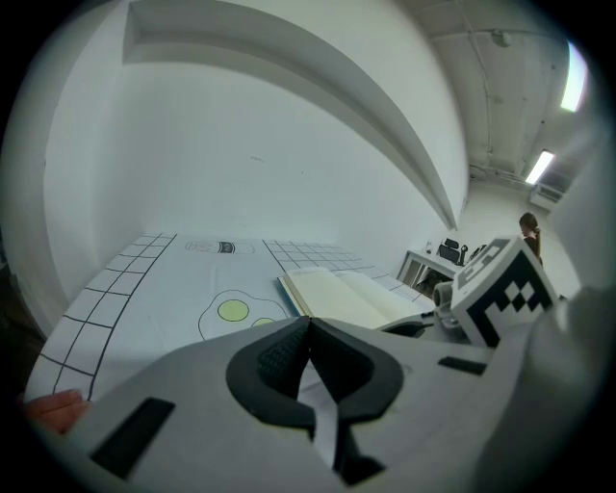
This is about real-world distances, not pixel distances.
Prompt: What's the distance between the spot at pixel 218,218 and the spot at pixel 184,207?
Response: Estimated: 0.117 m.

Prompt: What's the distance between the spot at pixel 392,260 and the spot at pixel 246,117?
Response: Estimated: 1.425 m.

Prompt: What's the distance between the spot at pixel 248,286 and the spot at pixel 225,271?
Response: Estimated: 0.073 m.

Prompt: Give me the range from the camera to the spot at pixel 218,218.
Response: Maybe 0.434 m.

Prompt: camera to the spot at pixel 246,117 distance pls
Response: About 0.355 m.

Prompt: How far back from the lens is the spot at pixel 346,268?
Response: Depth: 0.474 m.

Prompt: Tell me how far into the scene the spot at pixel 225,271 sits, measured from the camera.
Response: Approximately 0.284 m.

Prompt: Which of the spot at pixel 392,260 or the spot at pixel 184,207 is the shorter distance from the camera?
Response: The spot at pixel 184,207 is in front.

